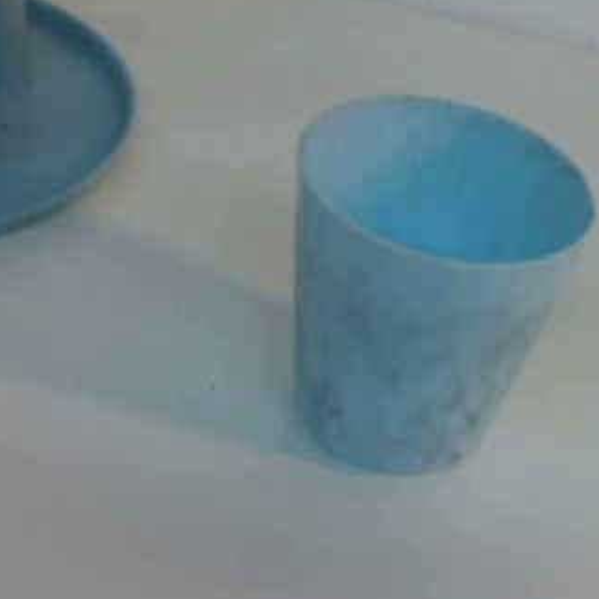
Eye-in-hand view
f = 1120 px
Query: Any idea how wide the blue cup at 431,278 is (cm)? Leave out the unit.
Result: 6.9
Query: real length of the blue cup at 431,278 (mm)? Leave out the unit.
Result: 103
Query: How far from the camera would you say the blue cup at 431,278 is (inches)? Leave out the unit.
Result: 10.2
